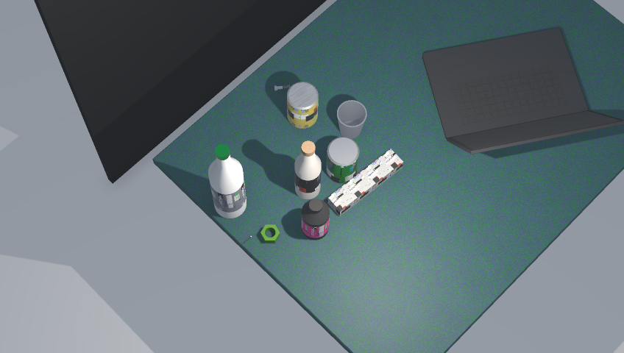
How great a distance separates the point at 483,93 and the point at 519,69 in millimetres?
116

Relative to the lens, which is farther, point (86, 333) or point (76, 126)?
point (76, 126)

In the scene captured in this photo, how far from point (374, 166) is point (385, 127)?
130 mm

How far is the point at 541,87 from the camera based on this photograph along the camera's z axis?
2675mm

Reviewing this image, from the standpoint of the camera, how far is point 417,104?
2667 mm

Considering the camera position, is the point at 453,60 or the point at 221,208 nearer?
the point at 221,208

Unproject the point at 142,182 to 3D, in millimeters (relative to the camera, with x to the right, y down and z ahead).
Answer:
(-504, 16, 3243)

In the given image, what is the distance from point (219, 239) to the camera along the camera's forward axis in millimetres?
3175

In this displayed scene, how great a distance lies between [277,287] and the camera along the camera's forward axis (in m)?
3.120

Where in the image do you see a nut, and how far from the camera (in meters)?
[270, 239], 2.505 meters

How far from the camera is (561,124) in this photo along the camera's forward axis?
2.522 m

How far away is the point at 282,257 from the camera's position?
2.509 m

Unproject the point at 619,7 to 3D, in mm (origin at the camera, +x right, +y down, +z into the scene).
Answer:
(987, -541, 3497)

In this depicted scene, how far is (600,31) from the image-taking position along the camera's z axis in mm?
2753

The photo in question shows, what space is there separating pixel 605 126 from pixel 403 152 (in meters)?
0.474

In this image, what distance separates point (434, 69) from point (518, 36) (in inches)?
9.24

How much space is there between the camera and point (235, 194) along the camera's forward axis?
7.946ft

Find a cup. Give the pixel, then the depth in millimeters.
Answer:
[351, 118], 2634 millimeters

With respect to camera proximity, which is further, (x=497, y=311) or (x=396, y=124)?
(x=497, y=311)
